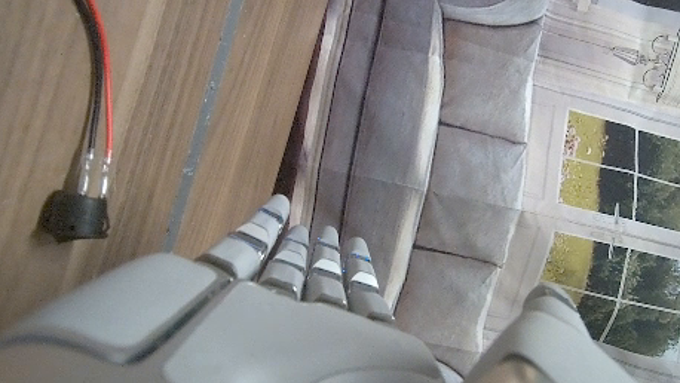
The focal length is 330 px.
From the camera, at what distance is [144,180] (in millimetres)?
232

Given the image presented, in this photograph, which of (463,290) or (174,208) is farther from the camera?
(463,290)

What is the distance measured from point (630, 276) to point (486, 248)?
0.791 ft

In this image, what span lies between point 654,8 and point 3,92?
2.621ft

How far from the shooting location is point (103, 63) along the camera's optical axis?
177 millimetres

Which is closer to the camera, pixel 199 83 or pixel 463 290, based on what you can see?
pixel 199 83

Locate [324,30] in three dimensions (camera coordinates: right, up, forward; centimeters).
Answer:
(-1.9, 23.7, 57.1)

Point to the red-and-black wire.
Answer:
[97, 83]

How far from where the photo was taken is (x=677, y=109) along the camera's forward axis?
20.38 inches

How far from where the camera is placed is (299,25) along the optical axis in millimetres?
462

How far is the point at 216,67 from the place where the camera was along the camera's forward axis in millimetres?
285

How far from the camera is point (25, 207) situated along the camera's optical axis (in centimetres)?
16.0

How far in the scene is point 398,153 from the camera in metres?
0.527

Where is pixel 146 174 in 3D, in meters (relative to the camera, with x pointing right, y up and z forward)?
(-0.119, 0.008, 0.232)

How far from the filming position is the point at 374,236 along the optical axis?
544 millimetres

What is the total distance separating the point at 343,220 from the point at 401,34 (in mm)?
298

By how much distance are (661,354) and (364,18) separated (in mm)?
720

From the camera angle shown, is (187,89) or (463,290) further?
(463,290)
